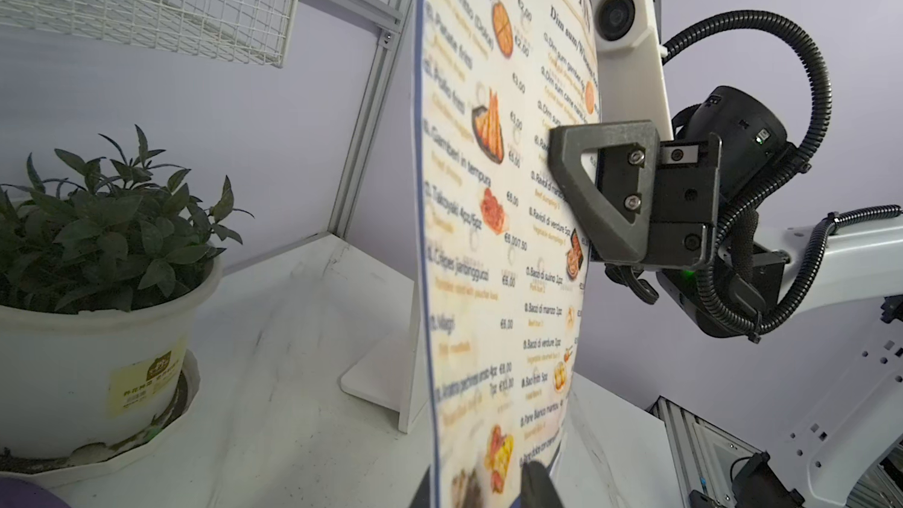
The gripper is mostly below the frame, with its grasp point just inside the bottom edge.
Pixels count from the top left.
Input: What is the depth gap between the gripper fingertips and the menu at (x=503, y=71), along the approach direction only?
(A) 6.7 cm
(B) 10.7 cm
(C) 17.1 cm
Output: A
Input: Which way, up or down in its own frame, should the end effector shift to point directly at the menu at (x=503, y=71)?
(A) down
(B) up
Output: B
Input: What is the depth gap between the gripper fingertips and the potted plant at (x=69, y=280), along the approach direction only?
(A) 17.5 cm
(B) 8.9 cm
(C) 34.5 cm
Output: A
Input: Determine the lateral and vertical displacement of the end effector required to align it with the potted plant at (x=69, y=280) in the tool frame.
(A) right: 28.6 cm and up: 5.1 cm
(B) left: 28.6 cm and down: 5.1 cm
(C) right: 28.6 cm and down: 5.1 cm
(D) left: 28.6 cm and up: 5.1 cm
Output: B
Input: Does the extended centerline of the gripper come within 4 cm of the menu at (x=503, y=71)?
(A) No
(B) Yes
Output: A
